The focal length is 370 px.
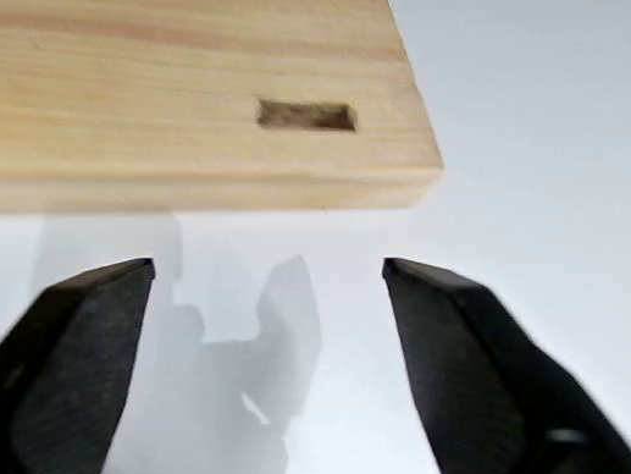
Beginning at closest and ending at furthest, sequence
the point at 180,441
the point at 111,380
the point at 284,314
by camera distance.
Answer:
1. the point at 111,380
2. the point at 180,441
3. the point at 284,314

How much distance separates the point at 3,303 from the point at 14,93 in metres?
0.066

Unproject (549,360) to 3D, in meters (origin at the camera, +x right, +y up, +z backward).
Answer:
(0.036, -0.019, -0.061)

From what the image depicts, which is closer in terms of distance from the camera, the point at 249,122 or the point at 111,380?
the point at 111,380

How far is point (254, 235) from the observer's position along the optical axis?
0.138 metres

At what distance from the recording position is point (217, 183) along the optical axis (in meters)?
0.125

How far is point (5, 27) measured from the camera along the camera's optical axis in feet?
0.387

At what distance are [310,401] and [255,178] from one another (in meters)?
0.076

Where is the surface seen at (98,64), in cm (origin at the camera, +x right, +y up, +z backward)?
(-7.4, 5.9, -12.2)

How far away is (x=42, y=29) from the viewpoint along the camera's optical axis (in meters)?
0.122

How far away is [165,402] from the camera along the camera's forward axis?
10.6cm

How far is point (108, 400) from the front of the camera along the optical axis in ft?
0.237

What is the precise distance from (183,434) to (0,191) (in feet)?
0.306

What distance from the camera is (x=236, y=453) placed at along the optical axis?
10.6 centimetres

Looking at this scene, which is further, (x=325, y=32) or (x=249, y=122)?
(x=325, y=32)

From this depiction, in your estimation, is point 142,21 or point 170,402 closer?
point 170,402

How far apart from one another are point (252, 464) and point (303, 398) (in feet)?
0.079

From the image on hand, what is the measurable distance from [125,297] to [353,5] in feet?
0.521

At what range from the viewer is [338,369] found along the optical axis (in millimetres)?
126

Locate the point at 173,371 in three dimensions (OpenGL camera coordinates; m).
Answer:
(-0.044, -0.042, -0.110)

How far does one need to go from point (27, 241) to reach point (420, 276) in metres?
0.121

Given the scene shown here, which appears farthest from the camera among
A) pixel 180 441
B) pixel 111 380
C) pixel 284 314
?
pixel 284 314

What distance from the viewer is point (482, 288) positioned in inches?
2.88
